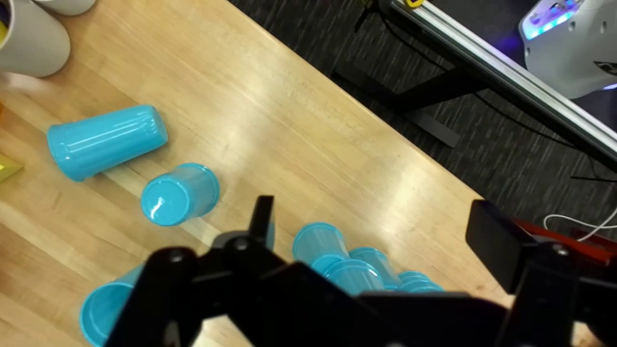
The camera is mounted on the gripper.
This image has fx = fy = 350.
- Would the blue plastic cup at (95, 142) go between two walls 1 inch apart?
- No
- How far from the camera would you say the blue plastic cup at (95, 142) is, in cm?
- 41.8 centimetres
